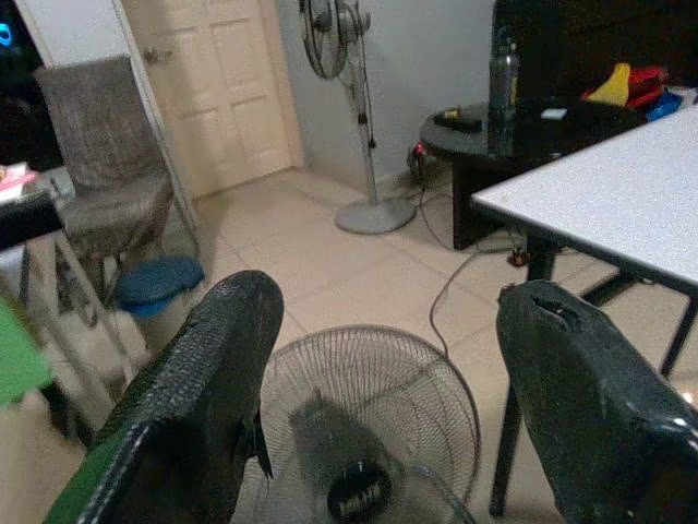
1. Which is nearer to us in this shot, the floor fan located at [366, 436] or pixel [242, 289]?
Pixel [242, 289], I think.
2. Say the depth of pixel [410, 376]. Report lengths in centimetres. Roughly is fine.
Approximately 63 centimetres.
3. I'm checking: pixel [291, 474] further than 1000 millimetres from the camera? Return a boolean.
False
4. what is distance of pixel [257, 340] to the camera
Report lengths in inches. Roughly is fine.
Approximately 3 inches.
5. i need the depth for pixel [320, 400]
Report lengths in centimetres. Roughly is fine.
I'd estimate 63 centimetres.
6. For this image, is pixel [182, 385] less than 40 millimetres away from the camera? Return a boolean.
False
